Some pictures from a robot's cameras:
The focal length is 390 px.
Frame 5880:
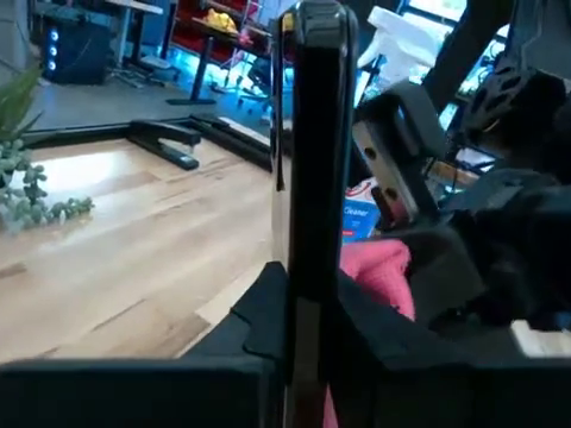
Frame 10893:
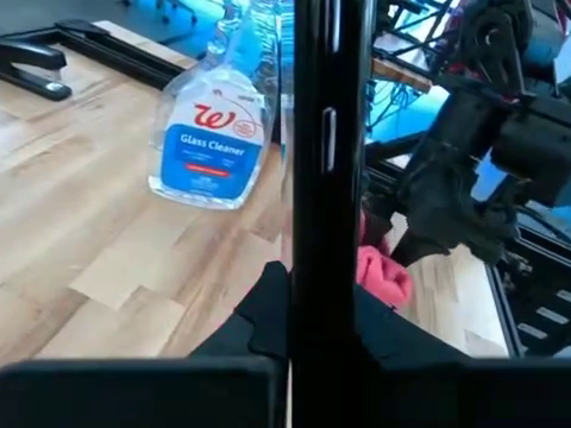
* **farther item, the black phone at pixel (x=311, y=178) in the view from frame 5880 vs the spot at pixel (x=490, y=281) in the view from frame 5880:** the spot at pixel (x=490, y=281) in the view from frame 5880
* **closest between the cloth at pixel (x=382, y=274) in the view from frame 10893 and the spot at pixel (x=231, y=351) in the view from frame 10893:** the spot at pixel (x=231, y=351) in the view from frame 10893
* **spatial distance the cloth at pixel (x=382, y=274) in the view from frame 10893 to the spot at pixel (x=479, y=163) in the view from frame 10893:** 13 centimeters
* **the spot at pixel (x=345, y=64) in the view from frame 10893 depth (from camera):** 6 centimeters
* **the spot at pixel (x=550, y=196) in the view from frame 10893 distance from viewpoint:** 30 centimeters
